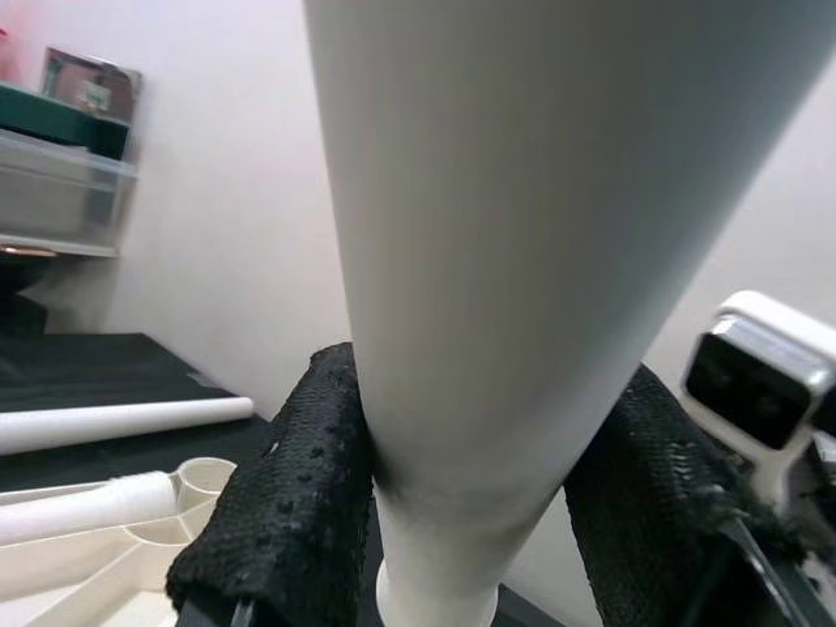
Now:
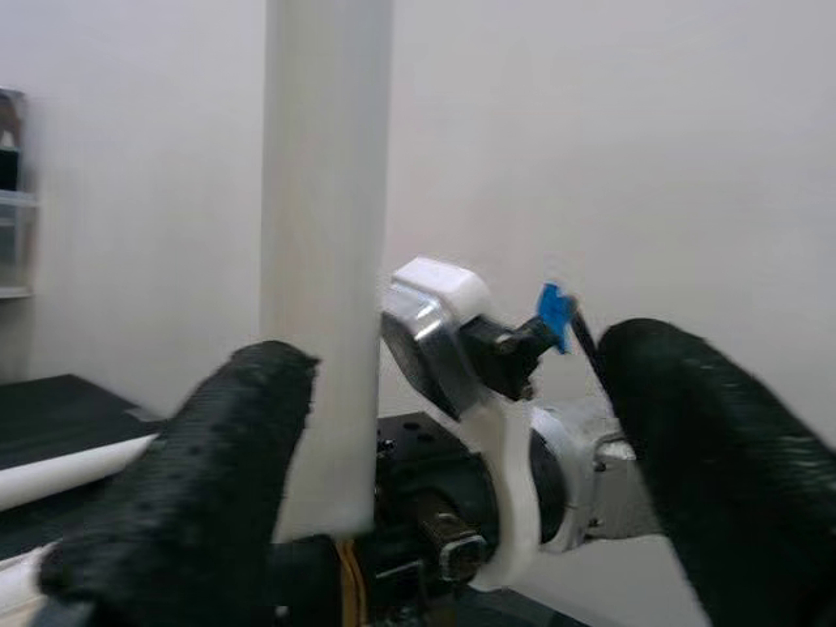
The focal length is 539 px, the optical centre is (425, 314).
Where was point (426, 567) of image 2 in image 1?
moved
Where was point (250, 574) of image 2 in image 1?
on the gripper
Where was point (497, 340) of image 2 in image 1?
moved
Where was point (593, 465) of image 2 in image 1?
hidden
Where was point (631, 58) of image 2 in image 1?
hidden
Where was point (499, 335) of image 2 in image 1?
moved
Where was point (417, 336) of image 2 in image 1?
moved
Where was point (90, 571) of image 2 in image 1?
on the gripper
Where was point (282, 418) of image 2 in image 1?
on the gripper
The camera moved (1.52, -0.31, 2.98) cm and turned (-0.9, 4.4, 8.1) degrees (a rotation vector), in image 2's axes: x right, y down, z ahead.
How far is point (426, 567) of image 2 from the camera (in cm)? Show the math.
Match in image 1: it moved, so can't triangulate
Depth by eye ≈ 16.5 cm
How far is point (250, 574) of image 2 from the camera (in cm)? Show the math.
Match in image 1: it moves with the camera, so can't triangulate
Depth by eye ≈ 7.2 cm
